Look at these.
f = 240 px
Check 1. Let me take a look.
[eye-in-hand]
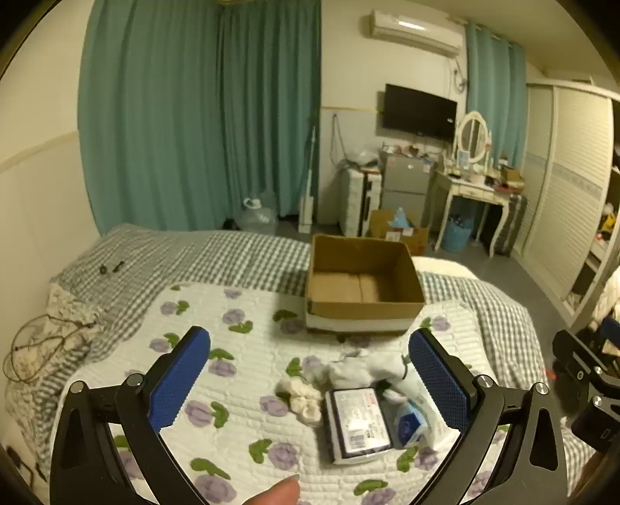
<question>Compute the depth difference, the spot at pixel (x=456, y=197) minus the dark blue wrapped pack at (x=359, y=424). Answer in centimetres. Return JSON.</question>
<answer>{"answer_cm": 168}</answer>
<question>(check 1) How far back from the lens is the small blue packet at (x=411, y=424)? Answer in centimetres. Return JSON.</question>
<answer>{"answer_cm": 27}</answer>
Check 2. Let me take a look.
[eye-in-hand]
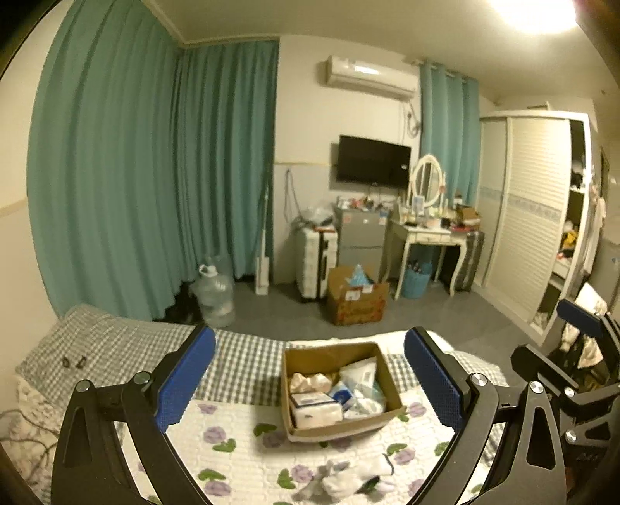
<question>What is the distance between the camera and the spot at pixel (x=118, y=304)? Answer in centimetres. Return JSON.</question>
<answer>{"answer_cm": 106}</answer>
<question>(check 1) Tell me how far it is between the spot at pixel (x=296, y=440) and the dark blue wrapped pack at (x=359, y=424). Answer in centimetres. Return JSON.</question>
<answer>{"answer_cm": 10}</answer>
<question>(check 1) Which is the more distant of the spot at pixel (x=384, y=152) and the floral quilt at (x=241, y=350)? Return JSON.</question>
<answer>{"answer": "spot at pixel (x=384, y=152)"}</answer>
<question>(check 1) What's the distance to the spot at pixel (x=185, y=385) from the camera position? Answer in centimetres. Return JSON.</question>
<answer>{"answer_cm": 8}</answer>
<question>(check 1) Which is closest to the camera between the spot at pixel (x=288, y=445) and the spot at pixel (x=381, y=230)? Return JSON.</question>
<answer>{"answer": "spot at pixel (x=288, y=445)"}</answer>
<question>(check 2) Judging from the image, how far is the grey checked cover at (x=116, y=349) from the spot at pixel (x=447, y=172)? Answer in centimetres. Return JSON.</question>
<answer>{"answer_cm": 280}</answer>
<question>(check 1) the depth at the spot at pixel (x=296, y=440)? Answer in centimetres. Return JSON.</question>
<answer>{"answer_cm": 28}</answer>
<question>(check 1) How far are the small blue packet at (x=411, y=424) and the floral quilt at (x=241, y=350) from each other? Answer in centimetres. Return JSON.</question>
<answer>{"answer_cm": 33}</answer>
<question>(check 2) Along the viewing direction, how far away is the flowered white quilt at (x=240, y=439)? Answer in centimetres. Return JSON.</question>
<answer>{"answer_cm": 37}</answer>
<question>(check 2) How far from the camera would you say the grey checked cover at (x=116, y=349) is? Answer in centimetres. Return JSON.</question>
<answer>{"answer_cm": 51}</answer>
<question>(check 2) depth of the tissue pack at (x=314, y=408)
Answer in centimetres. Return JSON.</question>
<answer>{"answer_cm": 36}</answer>
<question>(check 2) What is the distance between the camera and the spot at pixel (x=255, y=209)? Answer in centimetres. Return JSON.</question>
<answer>{"answer_cm": 216}</answer>
